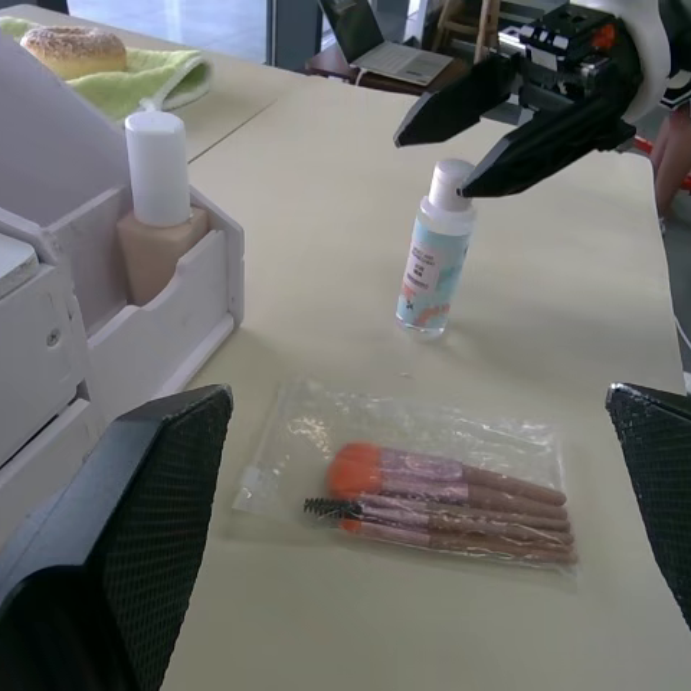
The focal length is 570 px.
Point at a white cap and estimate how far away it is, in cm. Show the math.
Location: (157, 157)
Endpoints: (153, 112), (163, 226)
Size in the image = √((163 - 153)² + (226 - 112)²) = 114 px
Physical size ≈ 4.8 cm
Depth = focal length × physical size / size in the image = 570 × 4.8 / 114 = 24.0 cm
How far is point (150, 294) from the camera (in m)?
0.280
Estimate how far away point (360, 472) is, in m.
0.261
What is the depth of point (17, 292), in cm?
15.8
